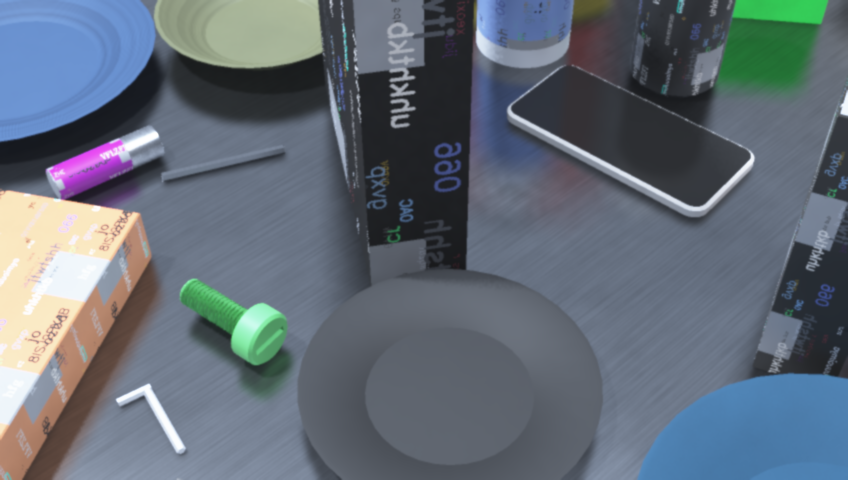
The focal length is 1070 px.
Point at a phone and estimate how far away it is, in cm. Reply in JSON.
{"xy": [632, 140], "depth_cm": 68.5}
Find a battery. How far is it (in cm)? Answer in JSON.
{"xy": [105, 162], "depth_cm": 66.0}
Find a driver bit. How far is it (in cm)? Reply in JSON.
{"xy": [222, 163], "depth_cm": 67.8}
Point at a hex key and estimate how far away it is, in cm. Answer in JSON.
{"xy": [157, 412], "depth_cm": 54.5}
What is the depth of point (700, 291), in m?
0.605
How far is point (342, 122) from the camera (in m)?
0.635
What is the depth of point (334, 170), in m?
0.679
